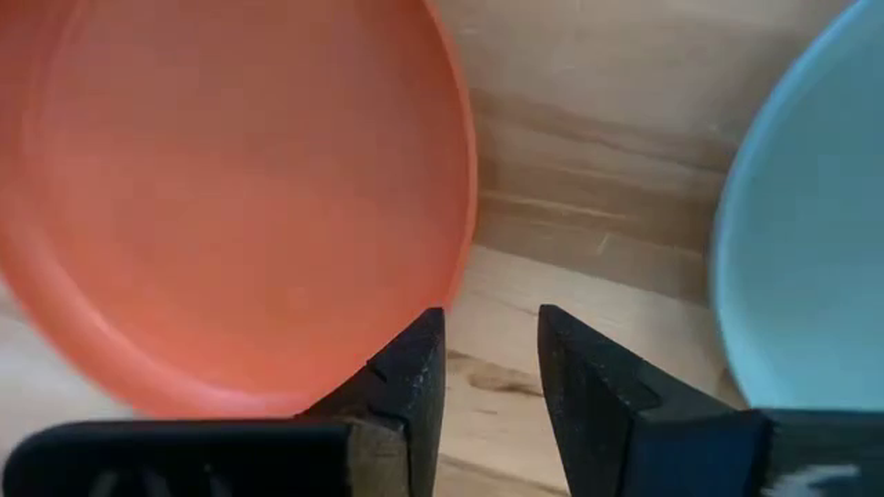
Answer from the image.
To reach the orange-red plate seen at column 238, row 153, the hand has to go left.
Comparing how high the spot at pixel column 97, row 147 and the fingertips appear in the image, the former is higher.
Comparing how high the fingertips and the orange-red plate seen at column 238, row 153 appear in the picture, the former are lower.
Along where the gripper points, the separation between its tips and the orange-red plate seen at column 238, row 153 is 8.0cm.
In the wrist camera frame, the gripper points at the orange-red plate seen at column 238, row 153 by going up.
